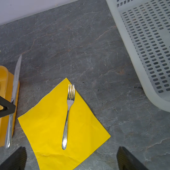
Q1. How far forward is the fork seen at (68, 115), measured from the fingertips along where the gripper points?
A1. 17.8 cm or so.

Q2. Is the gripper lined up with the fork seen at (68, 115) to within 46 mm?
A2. No

